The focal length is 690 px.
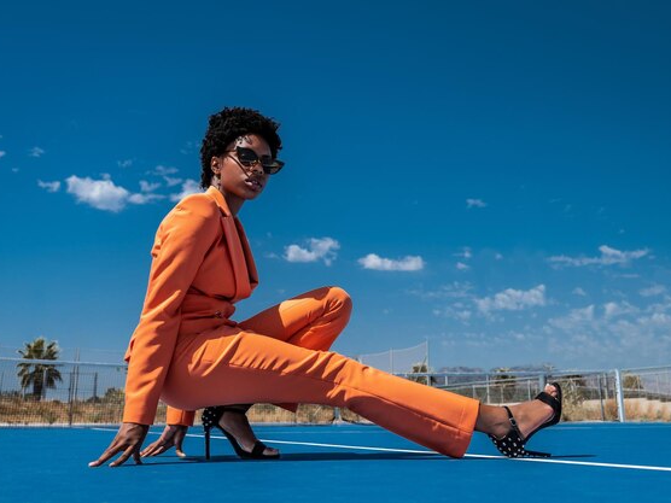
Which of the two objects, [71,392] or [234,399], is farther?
[71,392]

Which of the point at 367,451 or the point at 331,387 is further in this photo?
the point at 367,451

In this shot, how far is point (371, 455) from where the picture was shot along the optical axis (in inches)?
140

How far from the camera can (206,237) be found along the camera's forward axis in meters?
3.06

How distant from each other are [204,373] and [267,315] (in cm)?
54

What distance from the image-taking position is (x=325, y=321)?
3.40m

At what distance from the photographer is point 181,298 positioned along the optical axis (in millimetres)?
2941

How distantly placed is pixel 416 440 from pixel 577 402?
1794cm

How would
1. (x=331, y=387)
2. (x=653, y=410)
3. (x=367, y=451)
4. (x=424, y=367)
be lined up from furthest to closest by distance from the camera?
(x=424, y=367), (x=653, y=410), (x=367, y=451), (x=331, y=387)

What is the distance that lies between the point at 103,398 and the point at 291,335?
37.4ft

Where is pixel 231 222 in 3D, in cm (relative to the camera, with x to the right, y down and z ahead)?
(-49, -14, 326)

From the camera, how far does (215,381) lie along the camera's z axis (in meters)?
2.94

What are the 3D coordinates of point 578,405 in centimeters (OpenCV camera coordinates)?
(667, 424, 1877)

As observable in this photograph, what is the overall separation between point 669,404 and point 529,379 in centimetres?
364

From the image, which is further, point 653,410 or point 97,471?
point 653,410

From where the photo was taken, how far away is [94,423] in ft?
42.1

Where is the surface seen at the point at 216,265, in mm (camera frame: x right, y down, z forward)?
(-546, 67, 3157)

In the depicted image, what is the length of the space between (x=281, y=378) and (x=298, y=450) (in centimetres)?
149

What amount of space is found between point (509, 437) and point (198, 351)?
4.47 ft

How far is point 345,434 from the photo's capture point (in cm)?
718

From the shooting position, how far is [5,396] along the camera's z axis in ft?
47.3

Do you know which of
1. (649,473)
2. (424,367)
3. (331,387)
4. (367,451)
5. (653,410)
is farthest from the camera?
(424,367)

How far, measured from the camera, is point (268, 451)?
3313 mm
